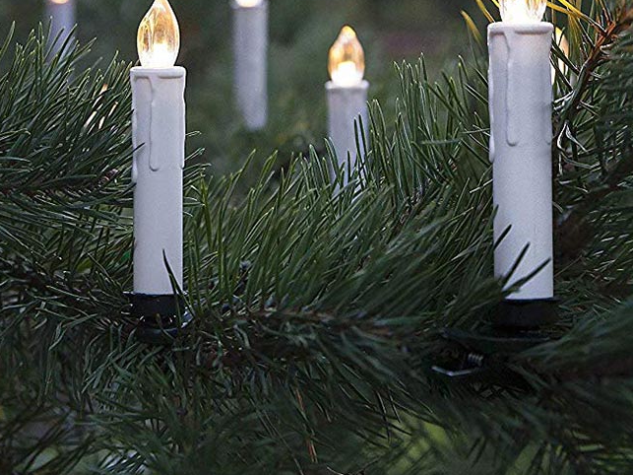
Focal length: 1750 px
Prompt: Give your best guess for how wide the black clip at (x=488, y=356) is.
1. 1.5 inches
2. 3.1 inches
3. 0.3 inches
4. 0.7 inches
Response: 4

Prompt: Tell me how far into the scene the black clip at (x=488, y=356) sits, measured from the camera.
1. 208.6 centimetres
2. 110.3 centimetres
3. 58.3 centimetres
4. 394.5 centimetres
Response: 3

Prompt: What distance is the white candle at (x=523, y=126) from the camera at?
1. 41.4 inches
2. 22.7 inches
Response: 2

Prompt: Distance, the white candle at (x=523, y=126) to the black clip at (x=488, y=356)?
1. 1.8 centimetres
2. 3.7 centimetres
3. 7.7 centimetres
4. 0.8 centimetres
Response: 3

